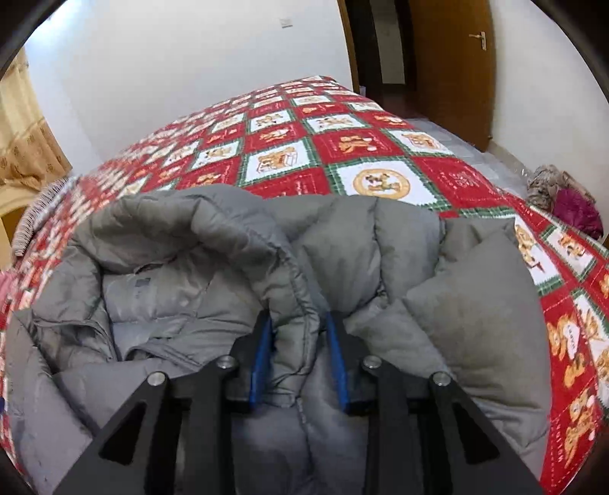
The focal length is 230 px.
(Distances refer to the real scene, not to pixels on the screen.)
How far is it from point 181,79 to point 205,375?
1.937 metres

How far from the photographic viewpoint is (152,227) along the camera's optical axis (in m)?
0.124

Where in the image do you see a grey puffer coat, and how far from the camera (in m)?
(198, 289), 0.131 m

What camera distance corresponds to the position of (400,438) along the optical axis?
4.0 centimetres

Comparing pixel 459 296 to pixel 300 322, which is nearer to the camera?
pixel 459 296

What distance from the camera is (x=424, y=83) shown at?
5.205 feet

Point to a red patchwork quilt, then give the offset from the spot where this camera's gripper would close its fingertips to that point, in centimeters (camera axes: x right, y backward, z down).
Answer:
(289, 145), offset (-0.9, -13.5, -17.6)

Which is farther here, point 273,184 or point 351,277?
point 273,184

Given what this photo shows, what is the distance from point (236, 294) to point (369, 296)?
2.54 inches

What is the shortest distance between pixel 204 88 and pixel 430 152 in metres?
1.770

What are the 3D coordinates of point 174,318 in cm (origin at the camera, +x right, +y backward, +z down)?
(-7.6, -12.9, 3.7)

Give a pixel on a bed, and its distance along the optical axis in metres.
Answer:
[381,152], 0.213 metres

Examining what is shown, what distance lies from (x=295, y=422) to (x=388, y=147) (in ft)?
0.836

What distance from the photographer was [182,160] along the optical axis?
339 millimetres

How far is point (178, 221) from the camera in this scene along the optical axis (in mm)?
108

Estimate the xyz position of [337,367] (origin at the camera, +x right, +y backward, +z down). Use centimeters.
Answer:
(1.4, -7.7, 3.9)

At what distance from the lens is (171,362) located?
0.097 meters

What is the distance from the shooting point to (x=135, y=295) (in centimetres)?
14.4

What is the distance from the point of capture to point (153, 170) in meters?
0.357

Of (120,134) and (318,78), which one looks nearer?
(318,78)
